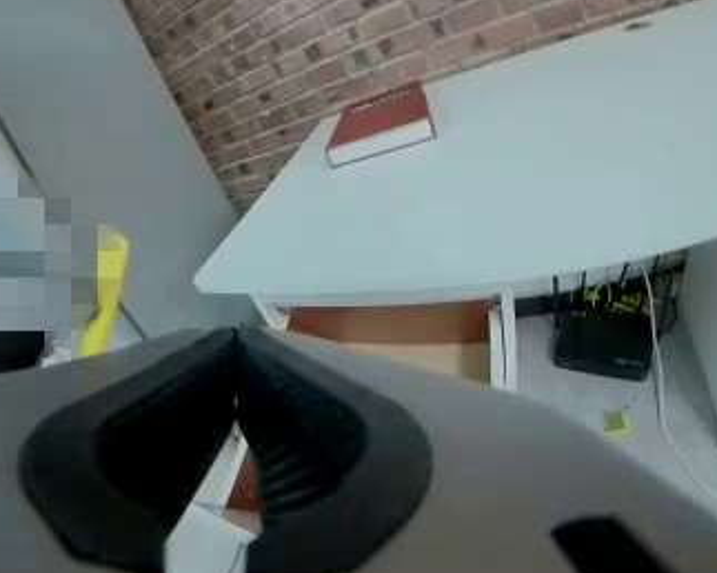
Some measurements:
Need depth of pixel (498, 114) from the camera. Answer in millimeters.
Pixel (498, 114) lies at roughly 467 mm from the camera.
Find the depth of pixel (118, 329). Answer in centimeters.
In this image, the depth of pixel (118, 329) is roughly 63.6 cm.
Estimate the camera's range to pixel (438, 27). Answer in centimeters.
Pixel (438, 27) has a depth from the camera of 60.6 cm.
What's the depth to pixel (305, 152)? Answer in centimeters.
From where the picture was taken, pixel (305, 152) is about 64.1 cm away.
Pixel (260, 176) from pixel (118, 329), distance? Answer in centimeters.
Pixel (260, 176) and pixel (118, 329) are 60.2 cm apart.
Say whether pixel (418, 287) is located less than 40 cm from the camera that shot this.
Yes.
